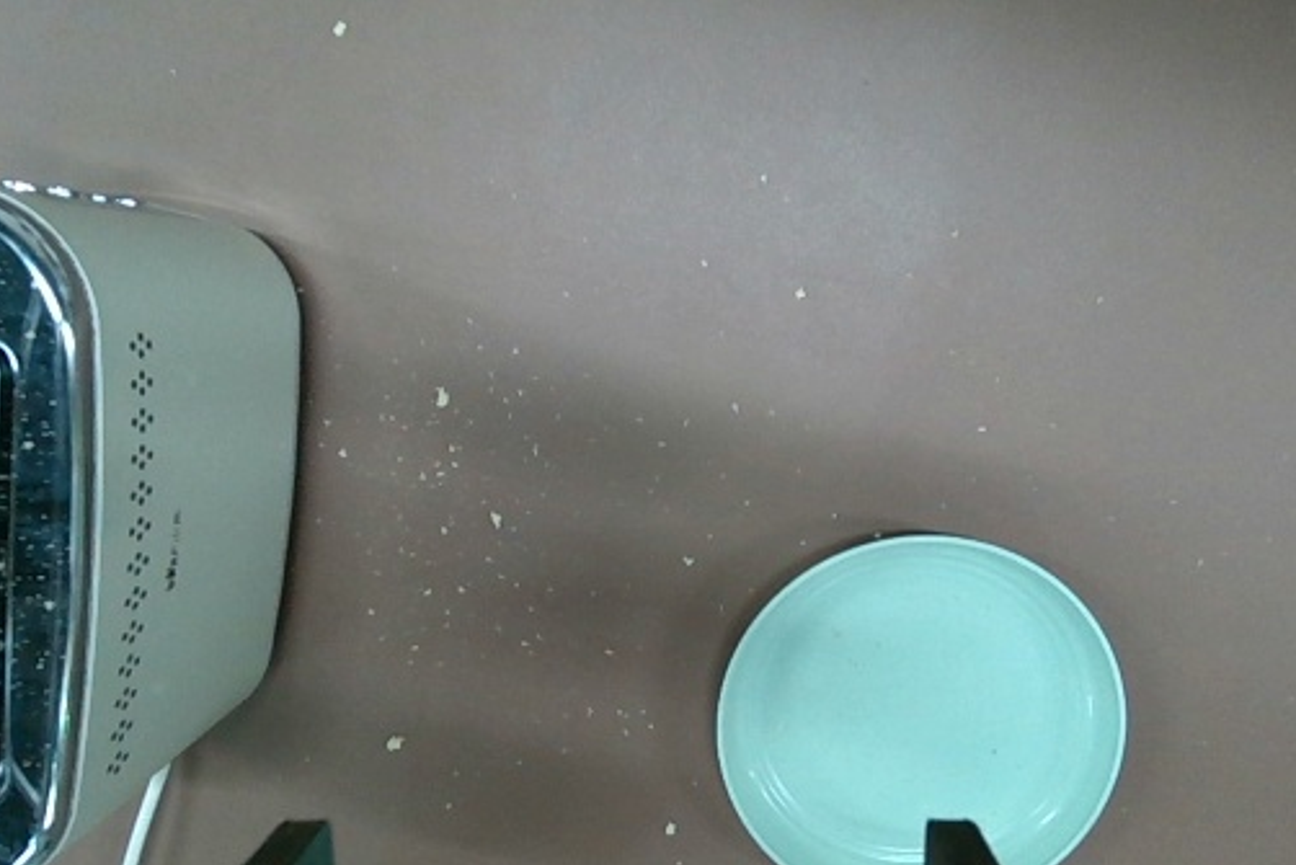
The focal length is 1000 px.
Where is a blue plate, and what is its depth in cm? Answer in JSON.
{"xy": [925, 677], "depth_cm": 50.4}
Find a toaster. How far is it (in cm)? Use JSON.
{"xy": [81, 355], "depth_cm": 31.5}
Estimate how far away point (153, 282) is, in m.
0.357
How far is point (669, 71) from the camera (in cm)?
46.3
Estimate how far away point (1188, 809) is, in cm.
51.7
